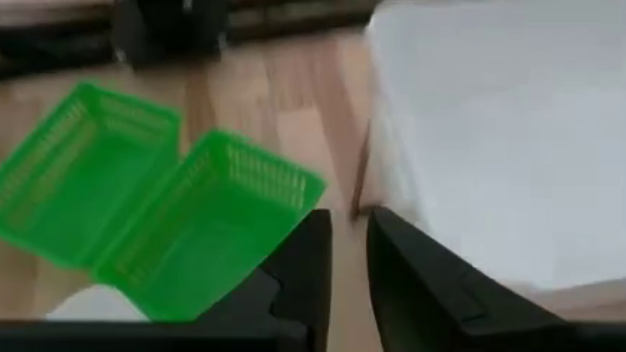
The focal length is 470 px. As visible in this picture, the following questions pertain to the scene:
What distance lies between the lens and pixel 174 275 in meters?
0.374

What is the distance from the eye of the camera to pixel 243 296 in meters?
0.065

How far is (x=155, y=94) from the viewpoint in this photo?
1.554 ft

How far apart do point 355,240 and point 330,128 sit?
0.119m

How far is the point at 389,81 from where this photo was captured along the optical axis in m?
0.268

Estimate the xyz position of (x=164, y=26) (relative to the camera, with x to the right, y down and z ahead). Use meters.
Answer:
(-0.154, -0.154, 0.466)

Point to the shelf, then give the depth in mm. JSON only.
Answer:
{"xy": [573, 147], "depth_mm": 291}

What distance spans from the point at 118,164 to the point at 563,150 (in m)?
0.362

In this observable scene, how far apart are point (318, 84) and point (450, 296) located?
43.5 cm

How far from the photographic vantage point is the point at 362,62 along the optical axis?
0.501 metres

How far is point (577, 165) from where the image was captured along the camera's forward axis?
28.6 centimetres

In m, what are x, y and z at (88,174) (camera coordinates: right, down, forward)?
(-0.206, -0.001, 0.420)

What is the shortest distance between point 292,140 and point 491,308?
0.390 meters

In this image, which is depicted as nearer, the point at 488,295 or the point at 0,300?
the point at 488,295

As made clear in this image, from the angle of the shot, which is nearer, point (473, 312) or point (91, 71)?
point (473, 312)

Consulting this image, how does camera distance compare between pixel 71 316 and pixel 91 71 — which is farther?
pixel 91 71

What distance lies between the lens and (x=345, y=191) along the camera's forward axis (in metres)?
0.421

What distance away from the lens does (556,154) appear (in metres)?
0.289
